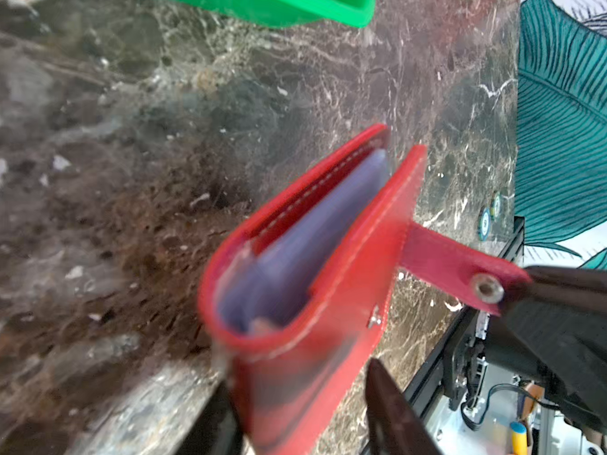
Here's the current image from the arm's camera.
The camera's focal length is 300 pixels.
the surface at (x=308, y=48)–the surface at (x=591, y=138) distance: 58 centimeters
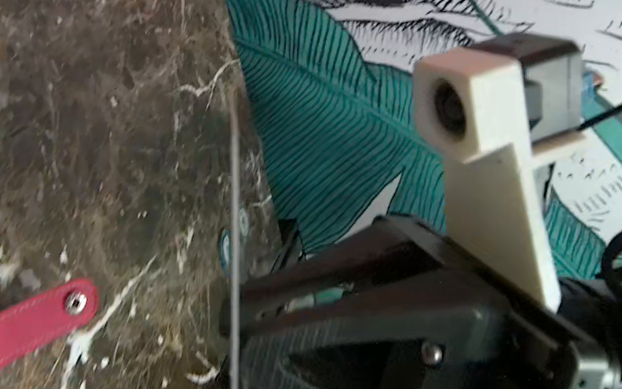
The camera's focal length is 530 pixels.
the surface at (x=38, y=335)–the surface at (x=14, y=67) distance: 13 centimeters
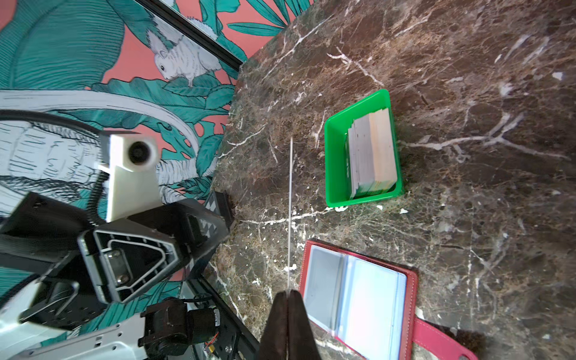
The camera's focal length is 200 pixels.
the surface at (x=431, y=173)–the surface at (x=526, y=43) distance: 14 centimeters
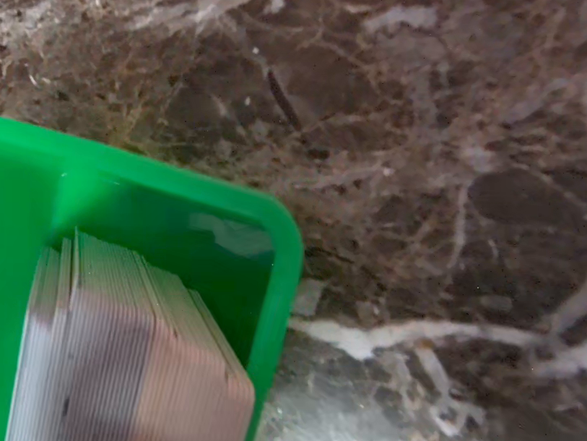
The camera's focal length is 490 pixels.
the surface at (x=424, y=289)–the surface at (x=460, y=151) distance: 3 centimeters
